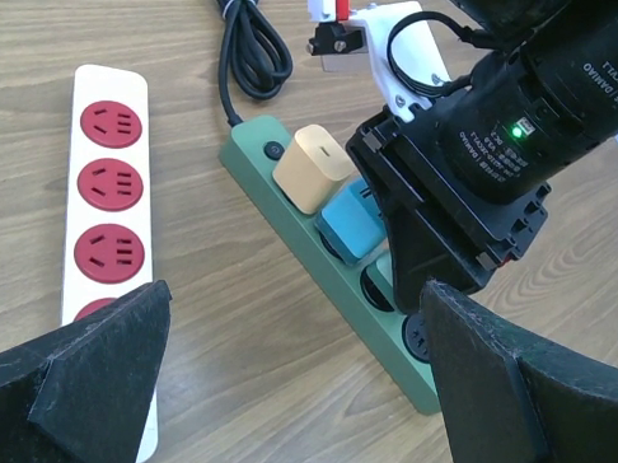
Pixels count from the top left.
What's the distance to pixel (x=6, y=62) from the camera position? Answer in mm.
About 337mm.
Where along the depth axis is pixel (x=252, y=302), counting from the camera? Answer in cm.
About 33.2cm.
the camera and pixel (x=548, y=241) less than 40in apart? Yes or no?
Yes.
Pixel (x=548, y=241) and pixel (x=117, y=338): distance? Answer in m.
About 0.484m.
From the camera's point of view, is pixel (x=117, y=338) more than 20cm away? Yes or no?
No.
